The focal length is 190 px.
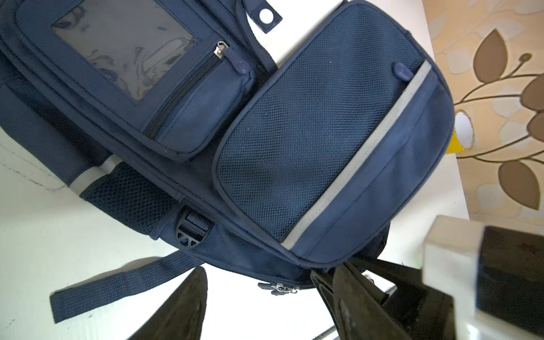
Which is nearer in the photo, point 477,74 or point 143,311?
point 143,311

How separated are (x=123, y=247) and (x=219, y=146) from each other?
15.2 cm

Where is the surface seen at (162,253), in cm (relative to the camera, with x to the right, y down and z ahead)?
(-12.0, 8.7, 21.0)

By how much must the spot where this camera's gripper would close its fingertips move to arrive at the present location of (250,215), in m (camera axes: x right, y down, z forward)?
(-0.017, -0.015, 0.061)

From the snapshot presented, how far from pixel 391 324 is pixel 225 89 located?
0.560 feet

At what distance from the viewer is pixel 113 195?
16.7 centimetres

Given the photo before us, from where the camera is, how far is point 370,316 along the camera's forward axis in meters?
0.064

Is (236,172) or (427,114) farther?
(427,114)

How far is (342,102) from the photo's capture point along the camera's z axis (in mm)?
175

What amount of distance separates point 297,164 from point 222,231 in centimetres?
9.3

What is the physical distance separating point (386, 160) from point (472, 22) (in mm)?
608

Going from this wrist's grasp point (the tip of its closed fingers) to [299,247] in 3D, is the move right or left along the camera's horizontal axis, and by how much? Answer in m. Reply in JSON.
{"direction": "right", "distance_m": 0.024}

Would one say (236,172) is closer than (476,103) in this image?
Yes

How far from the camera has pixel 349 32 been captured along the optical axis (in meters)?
0.184

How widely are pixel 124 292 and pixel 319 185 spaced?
218mm

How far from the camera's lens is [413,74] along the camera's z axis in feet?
0.627

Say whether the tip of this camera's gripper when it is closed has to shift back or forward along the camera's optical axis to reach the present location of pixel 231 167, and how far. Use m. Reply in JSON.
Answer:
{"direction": "forward", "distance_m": 0.059}

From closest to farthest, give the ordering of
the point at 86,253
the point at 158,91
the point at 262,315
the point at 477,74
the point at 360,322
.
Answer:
the point at 360,322 → the point at 158,91 → the point at 86,253 → the point at 262,315 → the point at 477,74

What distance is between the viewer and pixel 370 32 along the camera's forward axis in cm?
18.9

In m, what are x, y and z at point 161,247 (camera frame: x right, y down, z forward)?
(-0.122, 0.081, 0.210)

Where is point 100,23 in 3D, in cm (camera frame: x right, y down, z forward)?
(-13.6, -10.9, 15.1)

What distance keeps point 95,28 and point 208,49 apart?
8.5 cm

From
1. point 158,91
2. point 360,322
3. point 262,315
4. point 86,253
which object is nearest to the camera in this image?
point 360,322

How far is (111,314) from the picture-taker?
18.7 cm

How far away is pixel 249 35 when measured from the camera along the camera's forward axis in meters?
0.174

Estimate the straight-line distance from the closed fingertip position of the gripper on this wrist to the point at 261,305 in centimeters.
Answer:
19.2

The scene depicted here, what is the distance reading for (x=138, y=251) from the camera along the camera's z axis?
0.660ft
